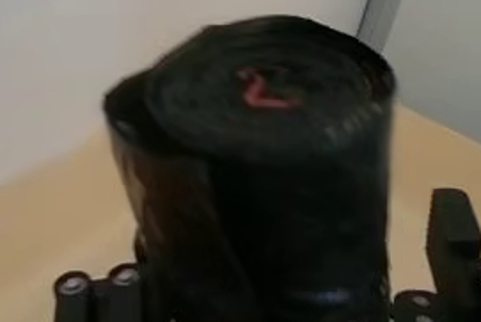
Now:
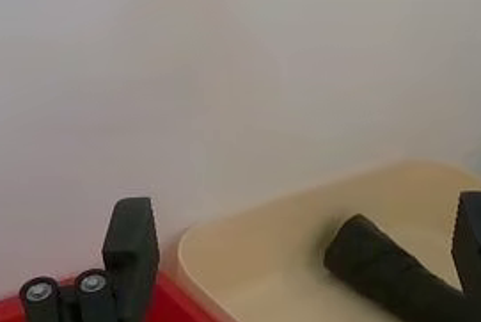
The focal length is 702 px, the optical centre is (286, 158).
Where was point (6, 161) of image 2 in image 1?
out of view
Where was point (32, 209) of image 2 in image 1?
out of view
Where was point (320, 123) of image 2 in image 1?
[112, 36]
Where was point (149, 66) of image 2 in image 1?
out of view
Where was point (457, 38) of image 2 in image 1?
out of view
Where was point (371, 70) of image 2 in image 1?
out of view
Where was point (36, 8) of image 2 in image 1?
out of view
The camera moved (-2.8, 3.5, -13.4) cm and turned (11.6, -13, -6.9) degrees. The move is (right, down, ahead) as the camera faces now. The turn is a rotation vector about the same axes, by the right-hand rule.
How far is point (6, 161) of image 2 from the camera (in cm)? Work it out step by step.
Match in image 1: out of view, so can't triangulate
Depth ≈ 34.7 cm
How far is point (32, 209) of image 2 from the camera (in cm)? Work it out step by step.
Match in image 1: out of view, so can't triangulate
Depth ≈ 37.3 cm
